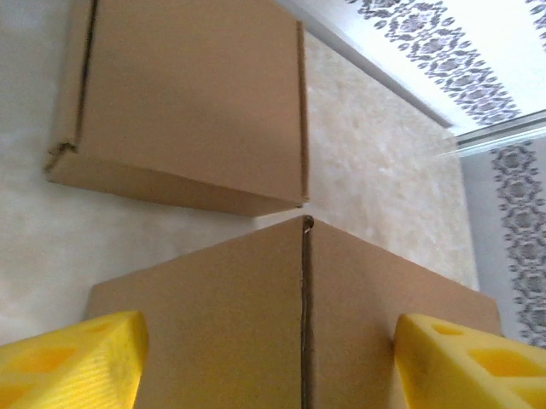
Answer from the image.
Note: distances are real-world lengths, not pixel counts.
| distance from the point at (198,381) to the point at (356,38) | 0.437 meters |
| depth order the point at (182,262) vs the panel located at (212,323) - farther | the point at (182,262) |
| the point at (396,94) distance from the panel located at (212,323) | 0.505 meters |
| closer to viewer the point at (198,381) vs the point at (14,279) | the point at (198,381) |
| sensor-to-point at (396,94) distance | 0.509 meters |
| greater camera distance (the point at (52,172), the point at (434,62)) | the point at (434,62) |
